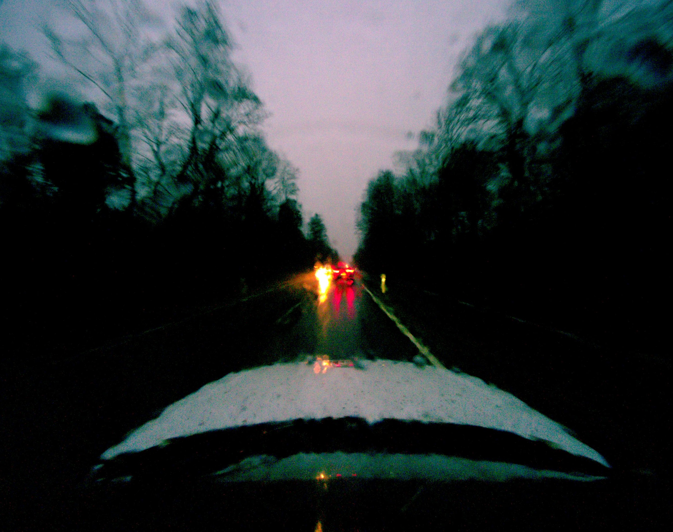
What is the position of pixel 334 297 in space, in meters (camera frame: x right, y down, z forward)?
(-0.54, 2.72, 20.93)

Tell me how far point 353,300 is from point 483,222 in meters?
10.9

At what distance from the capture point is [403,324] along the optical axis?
6507 mm

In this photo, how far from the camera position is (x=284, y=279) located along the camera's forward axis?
41.4 meters

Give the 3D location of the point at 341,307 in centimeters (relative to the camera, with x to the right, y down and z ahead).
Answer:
(3, 353, 2085)

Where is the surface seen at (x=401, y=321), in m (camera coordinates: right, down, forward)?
(1.61, 1.49, 6.72)

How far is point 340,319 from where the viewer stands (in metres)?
7.24

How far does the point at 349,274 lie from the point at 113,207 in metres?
18.3

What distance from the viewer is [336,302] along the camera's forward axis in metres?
20.8

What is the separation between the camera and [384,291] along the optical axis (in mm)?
14995

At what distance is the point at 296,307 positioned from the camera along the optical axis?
9596mm

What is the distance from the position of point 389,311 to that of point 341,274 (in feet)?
41.9

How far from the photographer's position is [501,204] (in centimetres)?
1515

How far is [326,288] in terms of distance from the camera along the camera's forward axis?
20827 mm

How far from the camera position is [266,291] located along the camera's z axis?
56.6 feet
